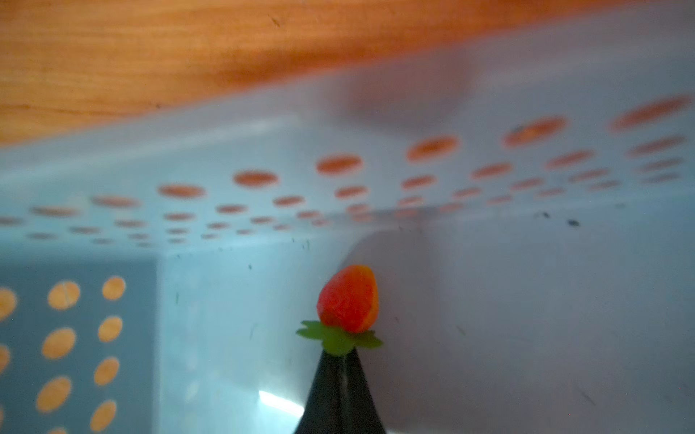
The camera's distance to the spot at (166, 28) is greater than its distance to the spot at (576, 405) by 6.4 cm.
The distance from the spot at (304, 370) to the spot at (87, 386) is 7.9 cm.
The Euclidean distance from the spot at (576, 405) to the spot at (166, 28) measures 26.0 cm.
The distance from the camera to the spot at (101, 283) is 9.5 cm.
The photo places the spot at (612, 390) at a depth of 8.3 cm.
